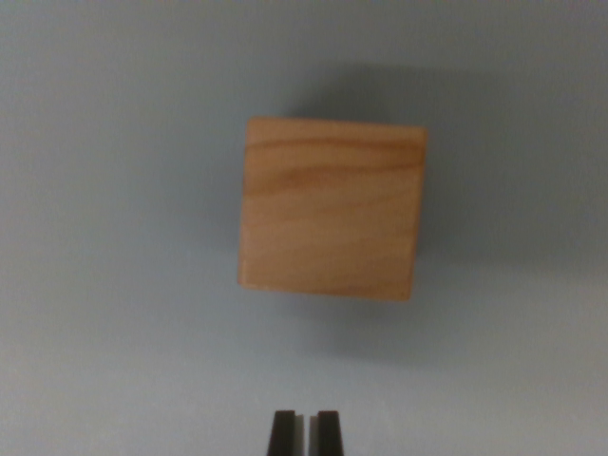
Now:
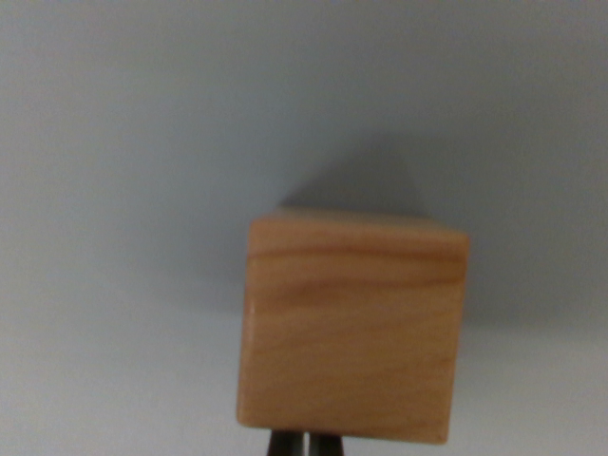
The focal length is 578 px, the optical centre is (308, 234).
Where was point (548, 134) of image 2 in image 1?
[501, 74]
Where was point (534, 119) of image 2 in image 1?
[488, 61]
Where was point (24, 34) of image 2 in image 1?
out of view
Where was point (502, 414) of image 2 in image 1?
[463, 317]
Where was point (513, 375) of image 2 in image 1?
[472, 283]
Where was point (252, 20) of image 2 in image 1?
out of view
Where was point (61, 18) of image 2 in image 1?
out of view
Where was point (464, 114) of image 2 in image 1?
[429, 58]
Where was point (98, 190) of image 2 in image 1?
[118, 125]
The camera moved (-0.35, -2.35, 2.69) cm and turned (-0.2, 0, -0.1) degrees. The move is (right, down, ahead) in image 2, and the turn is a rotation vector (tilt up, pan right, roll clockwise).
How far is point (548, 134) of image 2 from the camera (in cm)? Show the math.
Same point in image 1: (501, 74)
Lens distortion: small
Without the rotation = (501, 74) rotated by (0.2, 0, 0.1) degrees = (501, 72)
Parallax in y = 72 - 134 = -62 px
Pixels from centre = 72 - 234 = -162 px
Depth = (focal length * move down - pixels from centre * move ahead) / parallax = (578 * (-2.35) - (-162) * 2.69) / (-62) = (-1358.3 - (-435.78)) / (-62) = -922.52 / (-62) = 14.9 cm
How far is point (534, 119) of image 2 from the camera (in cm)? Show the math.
Same point in image 1: (488, 61)
Lens distortion: small
Without the rotation = (488, 61) rotated by (0.2, 0, 0.1) degrees = (488, 59)
Parallax in y = 59 - 119 = -60 px
Pixels from centre = 59 - 234 = -175 px
Depth = (focal length * move down - pixels from centre * move ahead) / parallax = (578 * (-2.35) - (-175) * 2.69) / (-60) = (-1358.3 - (-470.75)) / (-60) = -887.55 / (-60) = 14.8 cm
